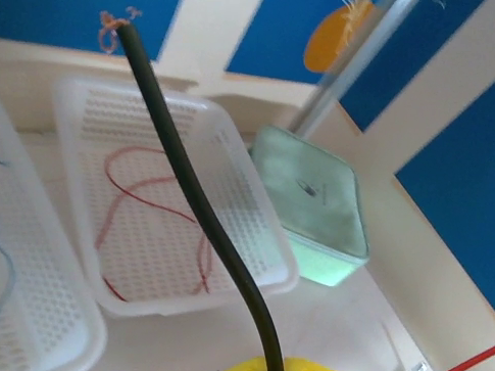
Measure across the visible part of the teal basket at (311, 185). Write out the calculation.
Real span ≈ 28.2 cm
Opposite edges: (289, 133), (348, 274)
Span in pixels = √((348 - 289)² + (274 - 133)²) = 153 px
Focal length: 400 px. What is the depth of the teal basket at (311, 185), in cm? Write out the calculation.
Distance = focal length × real span / span in pixels = 400 × 28.2 / 153 = 73.7 cm
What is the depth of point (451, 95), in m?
0.705
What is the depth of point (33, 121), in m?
0.575
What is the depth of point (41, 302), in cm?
40.3
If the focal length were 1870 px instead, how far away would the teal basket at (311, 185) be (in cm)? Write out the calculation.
Distance = focal length × real span / span in pixels = 1870 × 28.2 / 153 = 344.7 cm
